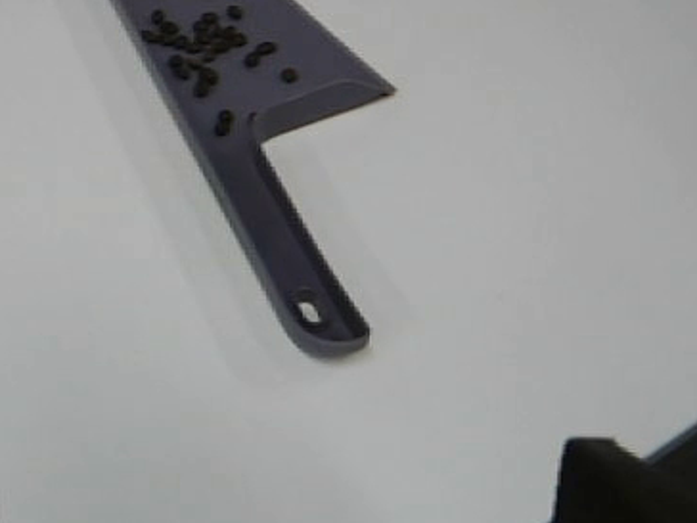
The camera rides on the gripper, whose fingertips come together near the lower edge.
### How much further along its pointing direction must the tool tip go to reach the level of the beans near x=209, y=45?
0.403 m more.

### The beans near x=209, y=45 are on the left or the right of the end effector?
Hmm, left.

